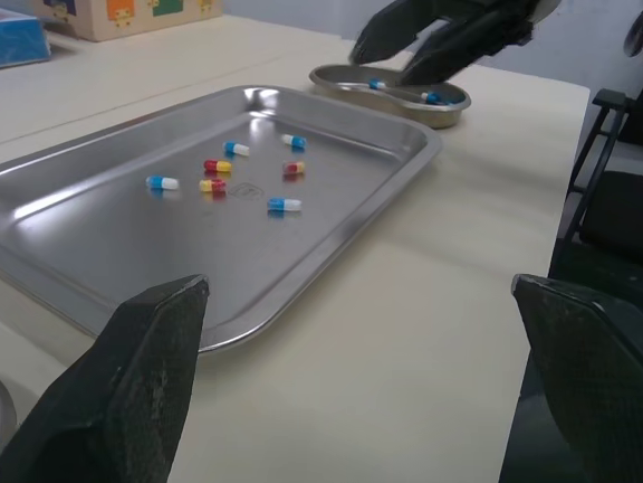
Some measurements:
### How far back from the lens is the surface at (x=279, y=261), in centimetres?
25.3

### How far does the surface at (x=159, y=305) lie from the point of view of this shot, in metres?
0.075

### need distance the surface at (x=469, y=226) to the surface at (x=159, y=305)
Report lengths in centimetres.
26.9

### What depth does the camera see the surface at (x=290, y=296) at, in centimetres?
19.3

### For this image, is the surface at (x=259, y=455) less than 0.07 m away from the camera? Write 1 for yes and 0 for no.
0

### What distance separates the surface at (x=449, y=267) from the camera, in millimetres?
267

